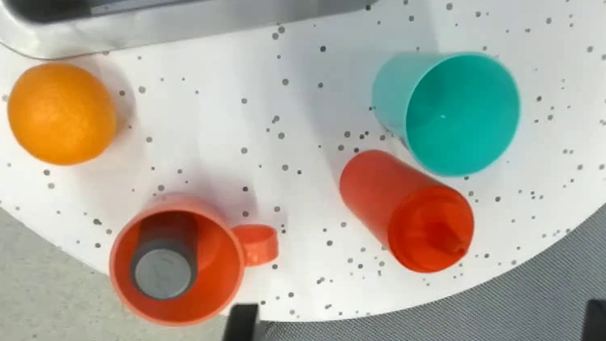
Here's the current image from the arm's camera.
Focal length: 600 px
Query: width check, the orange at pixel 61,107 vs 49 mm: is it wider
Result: no
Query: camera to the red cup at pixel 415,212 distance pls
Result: 222 mm
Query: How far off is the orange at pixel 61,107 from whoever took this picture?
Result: 231 mm
